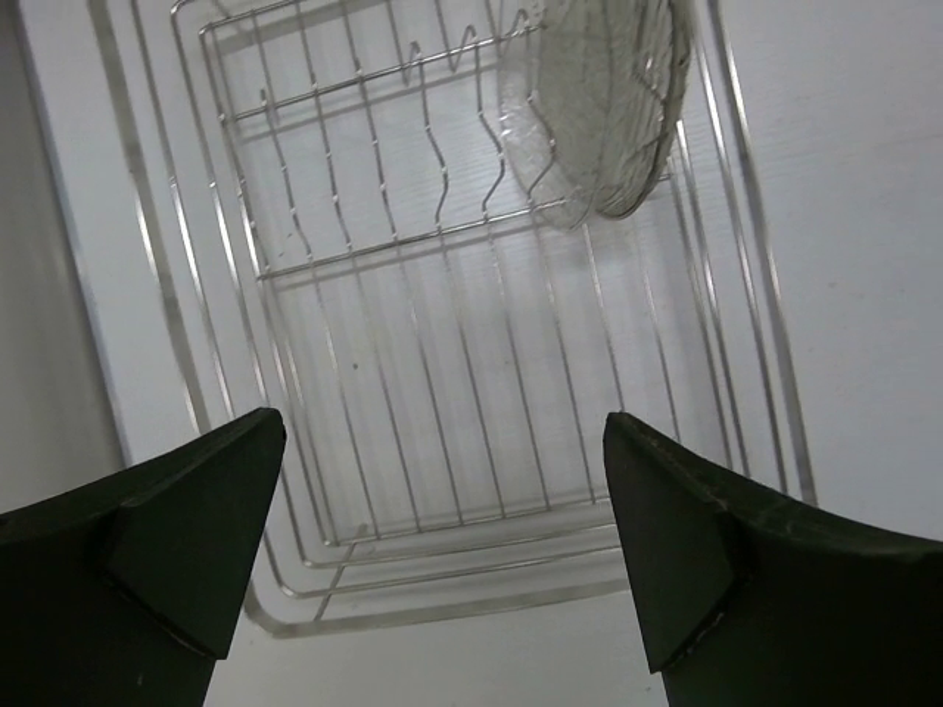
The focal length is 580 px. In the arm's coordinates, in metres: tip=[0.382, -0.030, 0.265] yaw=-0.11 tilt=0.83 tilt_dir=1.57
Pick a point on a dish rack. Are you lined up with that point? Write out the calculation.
Dish rack: pixel (444, 345)
Going straight down, the gripper lands at: (500, 361)
Offset right in the picture: about -0.039 m
Offset up in the picture: about 0.011 m
Picture right, in the arm's axes = (cos(yaw), sin(yaw)) = (cos(-0.11), sin(-0.11)) = (0.994, -0.110)
Picture up, in the arm's axes = (-sin(yaw), cos(yaw)) = (0.110, 0.994)
Move = offset right * picture right + offset up * picture up = -0.039 * (0.994, -0.110) + 0.011 * (0.110, 0.994) = (-0.038, 0.015) m
New position = tip + move = (0.382, -0.030) + (-0.038, 0.015) = (0.344, -0.015) m
Distance to move = sqrt((-0.038)^2 + 0.015^2) = 0.041 m
Lined up (within 0.02 m)? 0.041 >= 0.02, so no
